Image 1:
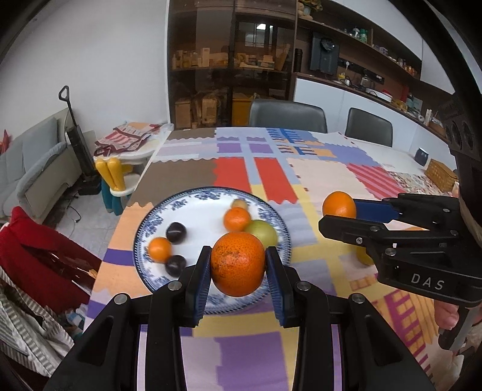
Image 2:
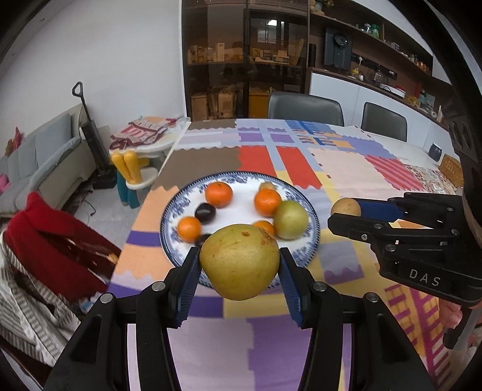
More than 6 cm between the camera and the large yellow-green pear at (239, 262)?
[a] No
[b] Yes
b
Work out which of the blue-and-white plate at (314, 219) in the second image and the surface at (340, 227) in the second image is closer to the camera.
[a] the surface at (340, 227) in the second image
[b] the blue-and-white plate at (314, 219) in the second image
a
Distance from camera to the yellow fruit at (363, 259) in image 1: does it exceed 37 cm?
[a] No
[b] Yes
a
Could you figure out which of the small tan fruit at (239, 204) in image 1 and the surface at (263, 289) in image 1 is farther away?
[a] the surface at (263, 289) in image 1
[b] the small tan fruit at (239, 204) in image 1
b
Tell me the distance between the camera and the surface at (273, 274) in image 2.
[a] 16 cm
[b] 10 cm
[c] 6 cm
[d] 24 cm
b
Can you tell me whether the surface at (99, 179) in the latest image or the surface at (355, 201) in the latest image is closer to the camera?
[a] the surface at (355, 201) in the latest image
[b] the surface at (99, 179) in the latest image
a
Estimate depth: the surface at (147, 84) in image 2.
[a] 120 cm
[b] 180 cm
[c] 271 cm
a
